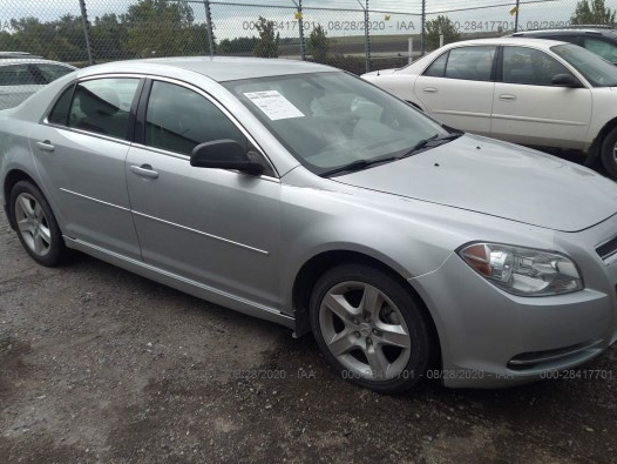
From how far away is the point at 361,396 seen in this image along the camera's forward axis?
8.67 feet

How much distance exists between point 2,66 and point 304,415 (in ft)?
29.2

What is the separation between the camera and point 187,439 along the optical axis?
2442 millimetres

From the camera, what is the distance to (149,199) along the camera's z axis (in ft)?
10.6

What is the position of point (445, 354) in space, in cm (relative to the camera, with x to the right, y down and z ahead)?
(59, 53, 233)

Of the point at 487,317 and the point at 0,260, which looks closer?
the point at 487,317

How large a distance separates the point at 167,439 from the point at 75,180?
1993 mm

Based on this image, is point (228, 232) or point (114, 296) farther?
point (114, 296)

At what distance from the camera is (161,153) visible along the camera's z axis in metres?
3.20

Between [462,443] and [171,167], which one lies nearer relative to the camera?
[462,443]

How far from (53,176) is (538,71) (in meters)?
5.24

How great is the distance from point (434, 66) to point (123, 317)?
5.18 m

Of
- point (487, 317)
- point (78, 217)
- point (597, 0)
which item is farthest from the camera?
point (597, 0)

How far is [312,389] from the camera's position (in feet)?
8.94

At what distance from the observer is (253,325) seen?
3374mm

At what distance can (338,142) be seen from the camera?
2.97 m

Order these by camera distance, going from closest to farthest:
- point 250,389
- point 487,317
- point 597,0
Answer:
point 487,317
point 250,389
point 597,0

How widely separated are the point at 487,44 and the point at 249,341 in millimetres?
5212

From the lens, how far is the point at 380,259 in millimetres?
2361

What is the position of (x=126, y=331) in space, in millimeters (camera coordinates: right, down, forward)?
(-1115, 611, 3392)

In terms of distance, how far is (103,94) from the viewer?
12.0ft

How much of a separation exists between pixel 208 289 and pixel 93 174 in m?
1.12

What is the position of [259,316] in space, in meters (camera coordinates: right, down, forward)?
(-0.26, 0.46, 3.00)
